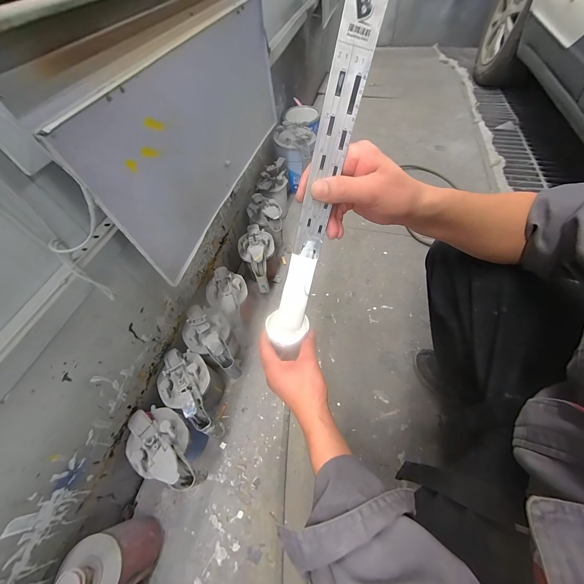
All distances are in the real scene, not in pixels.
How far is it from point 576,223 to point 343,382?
1.785ft

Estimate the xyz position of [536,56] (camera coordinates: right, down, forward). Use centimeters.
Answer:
(119.6, -115.5, 122.1)

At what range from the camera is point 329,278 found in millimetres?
856

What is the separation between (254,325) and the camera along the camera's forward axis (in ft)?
2.541

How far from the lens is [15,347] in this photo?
28.1 centimetres

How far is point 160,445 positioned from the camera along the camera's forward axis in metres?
0.472

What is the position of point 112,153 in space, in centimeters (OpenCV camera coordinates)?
(-22.2, -17.2, 30.9)

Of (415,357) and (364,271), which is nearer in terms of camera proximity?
(415,357)

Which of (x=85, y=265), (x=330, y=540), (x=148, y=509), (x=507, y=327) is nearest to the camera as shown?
(x=330, y=540)

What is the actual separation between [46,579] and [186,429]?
264mm

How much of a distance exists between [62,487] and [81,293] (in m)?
0.314

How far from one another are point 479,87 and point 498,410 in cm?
225.9

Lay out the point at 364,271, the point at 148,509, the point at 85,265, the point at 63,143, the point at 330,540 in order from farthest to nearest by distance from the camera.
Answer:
the point at 364,271 > the point at 148,509 > the point at 85,265 > the point at 63,143 > the point at 330,540

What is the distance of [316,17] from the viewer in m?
1.253

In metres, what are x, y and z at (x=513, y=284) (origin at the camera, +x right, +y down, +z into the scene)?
(0.331, -0.011, 0.373)

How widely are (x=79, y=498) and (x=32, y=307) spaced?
358mm

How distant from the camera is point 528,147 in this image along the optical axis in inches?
49.82

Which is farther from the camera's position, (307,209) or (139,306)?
(139,306)

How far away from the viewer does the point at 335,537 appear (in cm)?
22.5

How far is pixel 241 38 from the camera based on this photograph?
597mm

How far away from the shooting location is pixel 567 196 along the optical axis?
11.53 inches

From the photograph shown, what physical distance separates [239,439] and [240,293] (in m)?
0.361

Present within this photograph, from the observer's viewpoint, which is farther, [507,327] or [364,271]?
[364,271]
